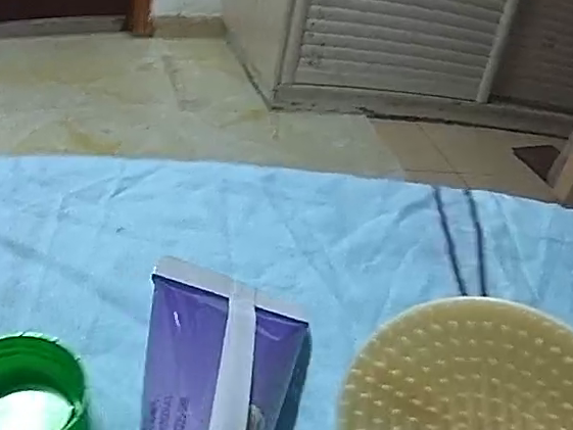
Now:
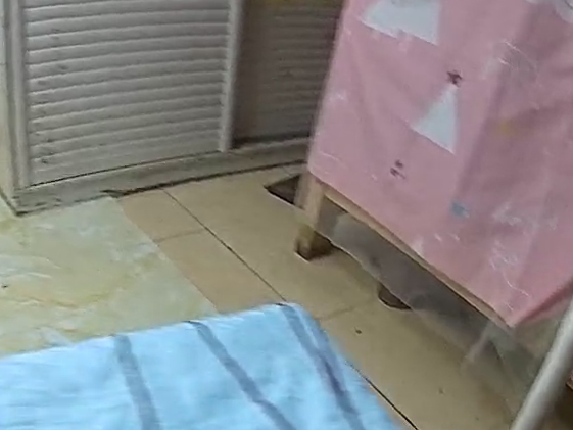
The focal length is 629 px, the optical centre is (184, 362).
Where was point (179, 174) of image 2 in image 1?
[432, 112]
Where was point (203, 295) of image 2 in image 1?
hidden
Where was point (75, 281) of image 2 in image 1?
hidden
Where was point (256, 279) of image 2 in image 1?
hidden
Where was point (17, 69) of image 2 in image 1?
out of view
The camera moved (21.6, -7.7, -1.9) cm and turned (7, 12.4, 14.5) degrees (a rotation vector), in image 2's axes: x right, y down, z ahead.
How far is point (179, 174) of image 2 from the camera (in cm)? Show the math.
In image 1: (432, 112)
Lens distortion: too large to triangulate
Depth by eye ≈ 207.7 cm
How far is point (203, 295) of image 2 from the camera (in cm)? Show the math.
In image 1: hidden, so can't triangulate
Depth by eye ≈ 163.9 cm
